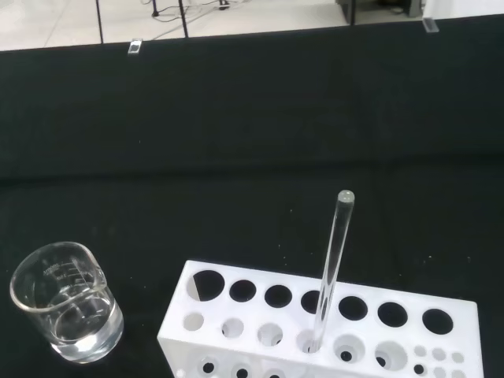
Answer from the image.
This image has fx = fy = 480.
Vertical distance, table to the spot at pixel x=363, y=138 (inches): 0.0
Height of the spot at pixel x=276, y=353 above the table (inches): 3.5
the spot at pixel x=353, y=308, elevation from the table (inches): 3.1
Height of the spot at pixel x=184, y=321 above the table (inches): 3.4
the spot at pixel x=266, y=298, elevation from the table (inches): 3.1
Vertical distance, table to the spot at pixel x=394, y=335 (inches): 3.5
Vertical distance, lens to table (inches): 16.3
